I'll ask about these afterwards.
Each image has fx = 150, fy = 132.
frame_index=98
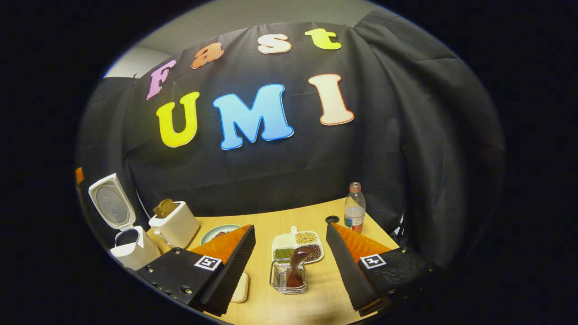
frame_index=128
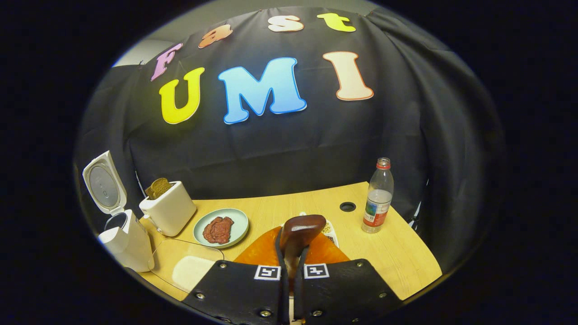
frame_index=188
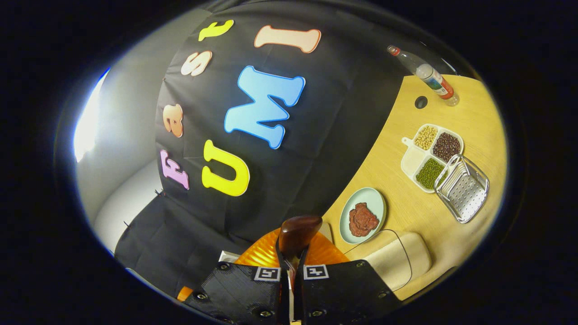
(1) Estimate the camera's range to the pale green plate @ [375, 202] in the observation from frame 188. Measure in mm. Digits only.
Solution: 362
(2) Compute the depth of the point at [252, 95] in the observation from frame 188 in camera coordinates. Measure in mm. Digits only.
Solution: 515
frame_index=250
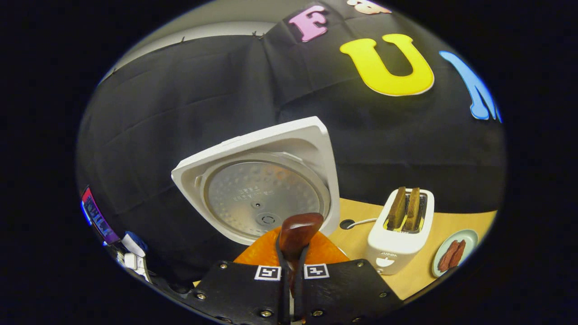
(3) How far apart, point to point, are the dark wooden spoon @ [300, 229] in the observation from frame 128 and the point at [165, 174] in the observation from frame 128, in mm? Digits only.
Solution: 880
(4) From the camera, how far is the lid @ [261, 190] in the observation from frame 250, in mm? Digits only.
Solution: 164
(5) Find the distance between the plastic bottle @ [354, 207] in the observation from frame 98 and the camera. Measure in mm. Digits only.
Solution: 322
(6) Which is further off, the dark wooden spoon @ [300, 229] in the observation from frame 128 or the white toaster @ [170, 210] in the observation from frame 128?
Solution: white toaster
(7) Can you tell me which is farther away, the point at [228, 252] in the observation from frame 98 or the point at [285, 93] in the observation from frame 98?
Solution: point at [285, 93] in the observation from frame 98
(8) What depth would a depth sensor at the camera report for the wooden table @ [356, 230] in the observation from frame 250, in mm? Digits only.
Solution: 388
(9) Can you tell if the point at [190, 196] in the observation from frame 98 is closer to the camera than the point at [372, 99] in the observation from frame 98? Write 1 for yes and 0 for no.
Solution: 0
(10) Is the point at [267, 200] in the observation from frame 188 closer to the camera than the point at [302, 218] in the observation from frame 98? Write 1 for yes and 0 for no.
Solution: 0
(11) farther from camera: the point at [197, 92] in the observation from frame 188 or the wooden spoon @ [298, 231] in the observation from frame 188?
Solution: point at [197, 92] in the observation from frame 188
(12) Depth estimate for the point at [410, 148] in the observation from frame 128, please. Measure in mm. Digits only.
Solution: 457
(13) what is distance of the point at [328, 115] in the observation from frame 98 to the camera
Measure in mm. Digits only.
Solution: 589
